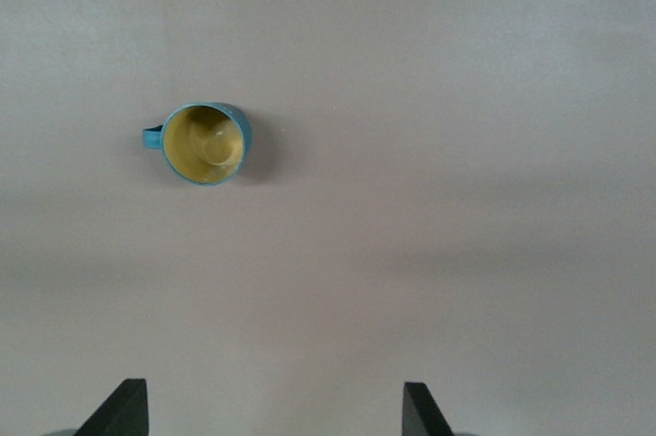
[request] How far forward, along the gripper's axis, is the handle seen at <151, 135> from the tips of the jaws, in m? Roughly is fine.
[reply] That'd be 0.29 metres.
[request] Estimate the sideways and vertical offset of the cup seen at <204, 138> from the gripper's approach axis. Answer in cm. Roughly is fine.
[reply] The alignment correction needed for the cup seen at <204, 138> in the end effector's frame is 11 centimetres to the left and 13 centimetres up.
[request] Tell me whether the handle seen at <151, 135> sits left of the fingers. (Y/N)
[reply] Y
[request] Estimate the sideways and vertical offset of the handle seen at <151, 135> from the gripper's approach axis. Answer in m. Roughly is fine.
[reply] It's 0.14 metres to the left and 0.13 metres up in the gripper's frame.
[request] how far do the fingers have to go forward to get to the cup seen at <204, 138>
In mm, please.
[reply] 371 millimetres forward.
